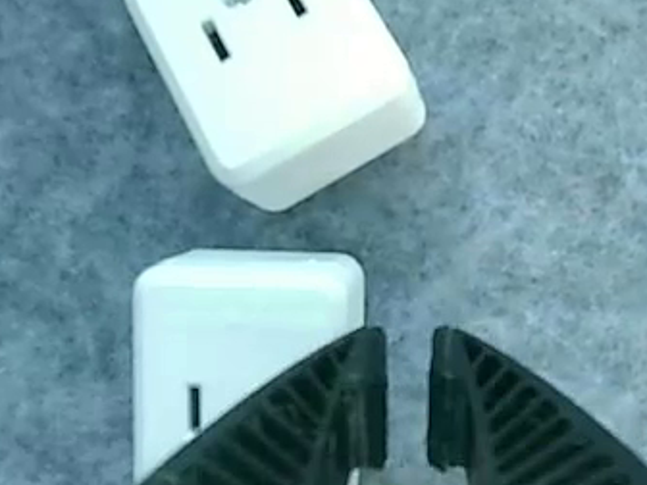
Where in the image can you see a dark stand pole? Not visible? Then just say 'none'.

none

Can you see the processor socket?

no

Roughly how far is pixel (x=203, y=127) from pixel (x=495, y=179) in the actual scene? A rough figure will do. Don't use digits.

forty-eight millimetres

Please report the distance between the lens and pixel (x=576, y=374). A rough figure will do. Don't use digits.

one hundred thirty-nine millimetres

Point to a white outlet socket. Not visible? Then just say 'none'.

(x=233, y=335)

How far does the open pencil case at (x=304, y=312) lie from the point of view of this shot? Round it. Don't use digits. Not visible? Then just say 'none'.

none

